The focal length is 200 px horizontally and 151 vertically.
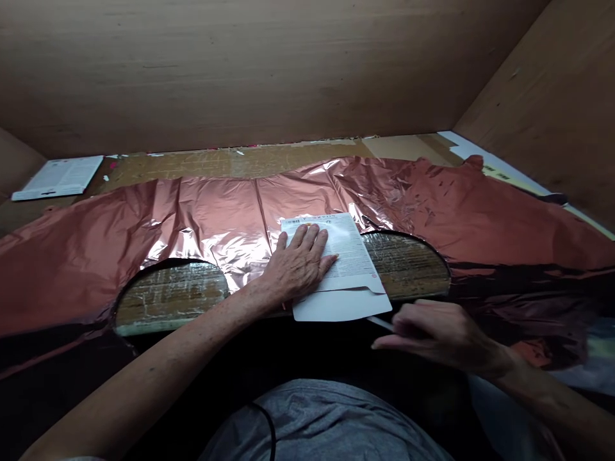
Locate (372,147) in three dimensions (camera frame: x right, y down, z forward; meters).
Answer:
(0.182, -0.310, 0.587)

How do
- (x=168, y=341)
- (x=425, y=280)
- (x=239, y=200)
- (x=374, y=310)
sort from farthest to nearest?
(x=239, y=200) > (x=425, y=280) > (x=374, y=310) > (x=168, y=341)

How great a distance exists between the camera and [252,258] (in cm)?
33.0

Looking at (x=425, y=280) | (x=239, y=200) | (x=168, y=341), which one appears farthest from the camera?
(x=239, y=200)

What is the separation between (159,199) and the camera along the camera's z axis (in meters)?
0.41

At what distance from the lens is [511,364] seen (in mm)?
215

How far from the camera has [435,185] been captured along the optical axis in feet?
1.53

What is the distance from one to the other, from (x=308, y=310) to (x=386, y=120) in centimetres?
67.8

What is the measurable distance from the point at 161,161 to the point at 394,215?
0.60 metres

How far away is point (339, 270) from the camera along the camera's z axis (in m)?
0.32

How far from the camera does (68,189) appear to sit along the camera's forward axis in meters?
0.43

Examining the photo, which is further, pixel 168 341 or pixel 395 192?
pixel 395 192

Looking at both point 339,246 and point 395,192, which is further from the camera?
point 395,192

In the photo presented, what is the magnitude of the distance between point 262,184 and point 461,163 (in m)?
0.50

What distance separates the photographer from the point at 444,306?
0.24 meters

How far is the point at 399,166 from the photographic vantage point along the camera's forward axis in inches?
19.80

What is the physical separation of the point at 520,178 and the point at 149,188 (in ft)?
2.76

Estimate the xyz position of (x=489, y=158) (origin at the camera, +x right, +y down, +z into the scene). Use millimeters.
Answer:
(463, -243, 547)

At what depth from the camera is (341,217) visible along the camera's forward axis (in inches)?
15.25

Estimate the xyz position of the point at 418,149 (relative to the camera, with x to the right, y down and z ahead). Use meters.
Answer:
(0.308, -0.300, 0.586)

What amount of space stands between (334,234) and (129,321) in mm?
350

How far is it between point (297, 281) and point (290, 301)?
4.9 centimetres

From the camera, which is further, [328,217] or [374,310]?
[328,217]
